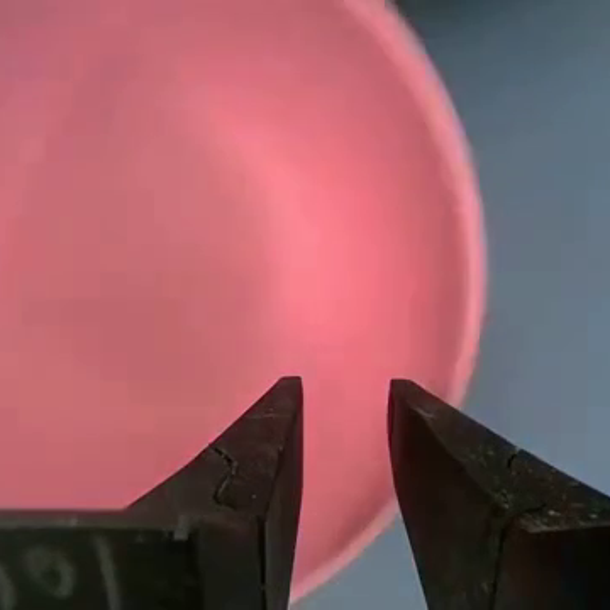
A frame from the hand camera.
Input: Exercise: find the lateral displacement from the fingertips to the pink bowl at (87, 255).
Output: Left 3 in.
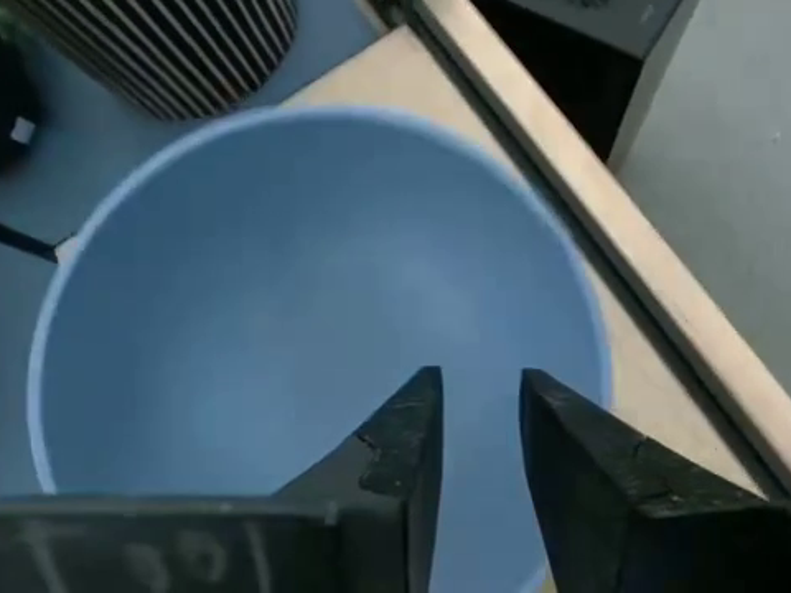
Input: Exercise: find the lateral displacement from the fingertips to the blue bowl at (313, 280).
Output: Left 2 in.
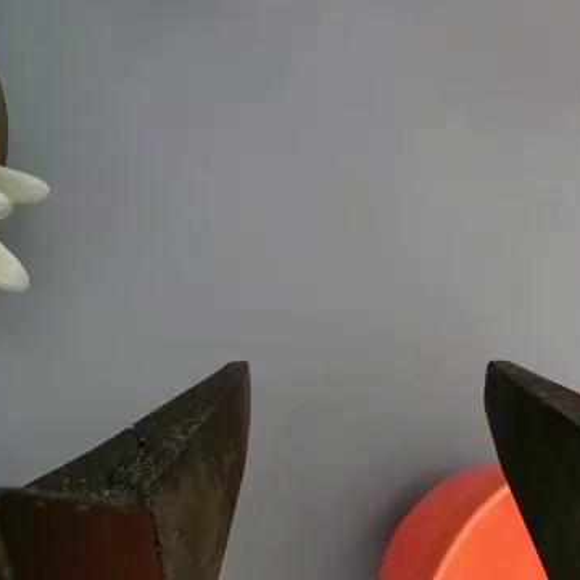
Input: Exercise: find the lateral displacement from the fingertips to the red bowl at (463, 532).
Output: Right 2 in.
